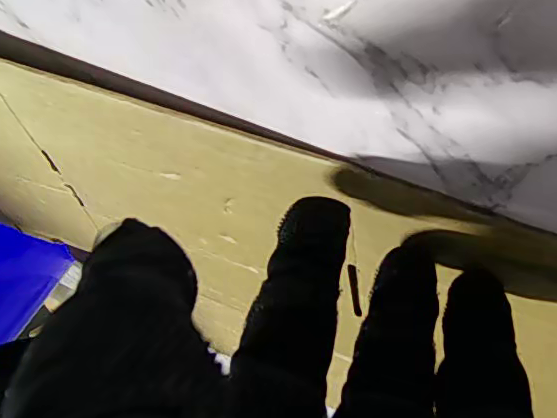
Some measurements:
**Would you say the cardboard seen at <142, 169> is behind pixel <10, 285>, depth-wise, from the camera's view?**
No

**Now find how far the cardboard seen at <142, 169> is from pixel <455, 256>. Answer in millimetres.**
132 mm

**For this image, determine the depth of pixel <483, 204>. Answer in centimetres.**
13.2 cm

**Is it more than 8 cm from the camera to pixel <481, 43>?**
Yes

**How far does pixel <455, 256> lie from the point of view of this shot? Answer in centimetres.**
14.7 cm

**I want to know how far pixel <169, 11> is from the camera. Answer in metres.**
0.152 m

